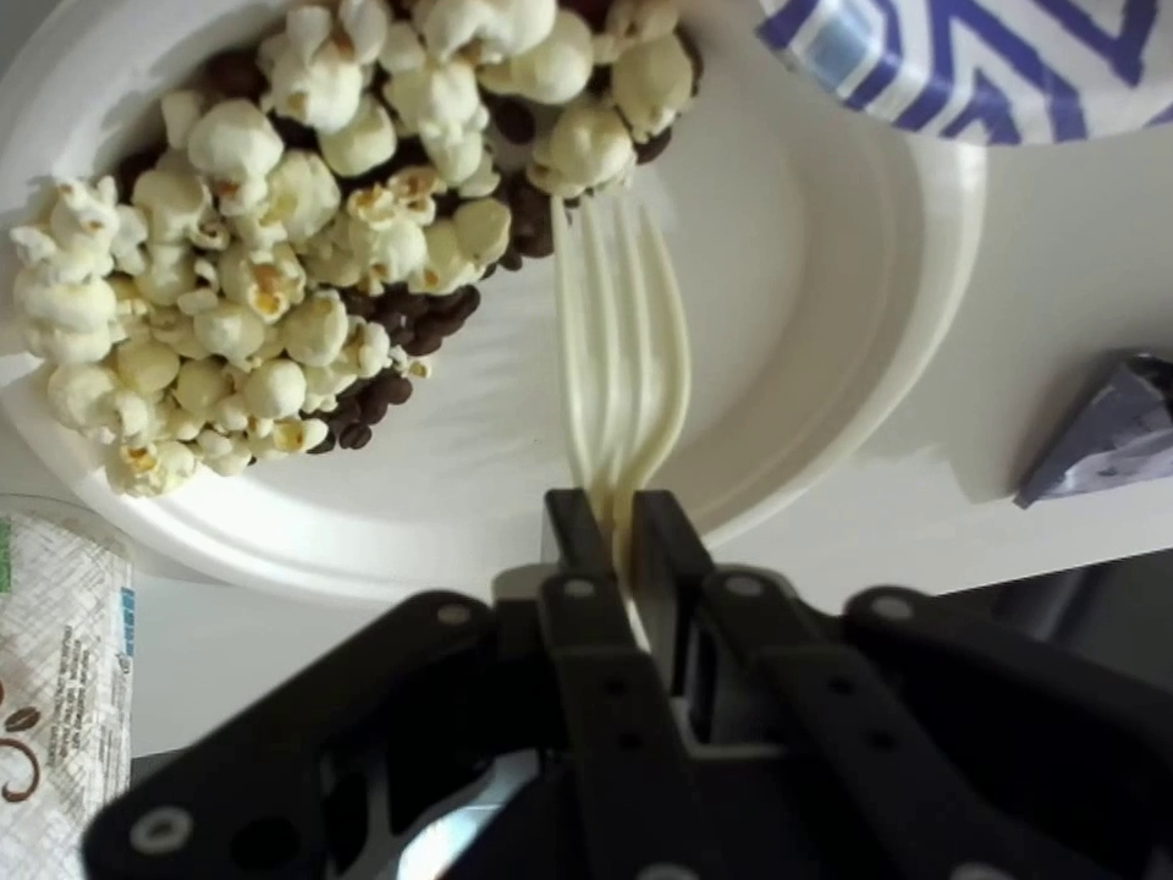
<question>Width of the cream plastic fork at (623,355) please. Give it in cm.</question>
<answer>About 2.4cm across.</answer>
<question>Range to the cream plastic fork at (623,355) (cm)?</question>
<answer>17.0cm.</answer>
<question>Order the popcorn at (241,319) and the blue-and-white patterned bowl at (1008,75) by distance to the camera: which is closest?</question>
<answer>The blue-and-white patterned bowl, I think.</answer>
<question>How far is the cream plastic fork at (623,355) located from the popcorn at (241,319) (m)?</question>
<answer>The distance is about 0.076m.</answer>
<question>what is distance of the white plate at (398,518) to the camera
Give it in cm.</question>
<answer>Depth: 28.3cm.</answer>
